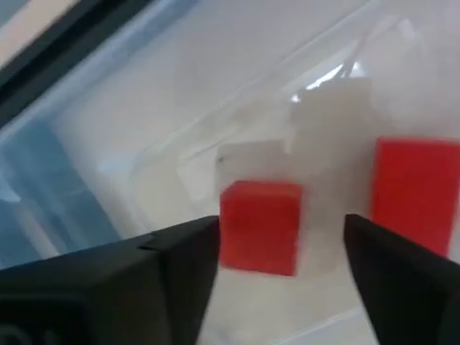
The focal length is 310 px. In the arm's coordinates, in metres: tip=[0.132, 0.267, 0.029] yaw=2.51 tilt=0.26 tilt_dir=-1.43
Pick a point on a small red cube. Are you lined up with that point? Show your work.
Small red cube: at (262, 227)
Spot straight below the gripper: (285, 216)
Error right in the picture ≈ -0.009 m
Error up in the picture ≈ -0.006 m
Picture right, in the arm's axes = (cos(yaw), sin(yaw)) = (cos(2.51), sin(2.51)) = (-0.807, 0.590)
Picture up, in the arm's axes = (-sin(yaw), cos(yaw)) = (-0.590, -0.807)
Move = error right × picture right + error up × picture up = -0.009 × (-0.807, 0.590) + (-0.006) × (-0.590, -0.807) = (0.011, 0.000) m
New position = tip + move = (0.132, 0.267) + (0.011, 0.000) = (0.143, 0.267) m
Distance to move = √(0.011² + 0.000²) = 0.011 m
Lined up (within 0.02 m)? 0.011 < 0.02, so yes
